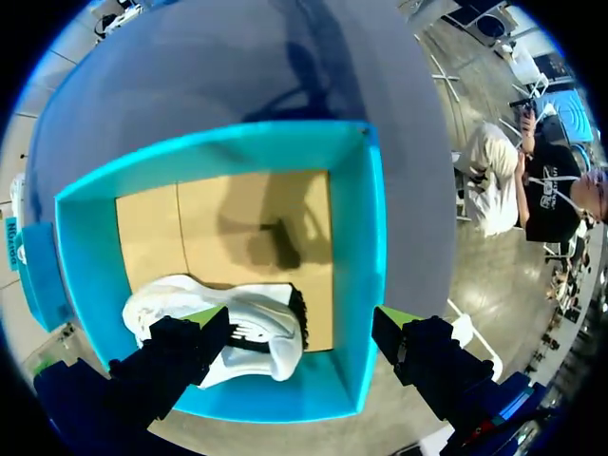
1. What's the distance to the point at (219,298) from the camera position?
The distance between the camera and the point at (219,298) comes out to 23.1 centimetres.
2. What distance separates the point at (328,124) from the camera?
Seen from the camera, the point at (328,124) lies at a depth of 11.7 centimetres.
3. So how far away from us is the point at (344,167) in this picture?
The point at (344,167) is at a depth of 19.1 centimetres.
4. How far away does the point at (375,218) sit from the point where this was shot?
The estimated depth of the point at (375,218) from the camera is 12.9 centimetres.
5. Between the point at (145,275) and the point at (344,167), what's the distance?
Straight-line distance, the point at (145,275) to the point at (344,167): 33.8 centimetres.
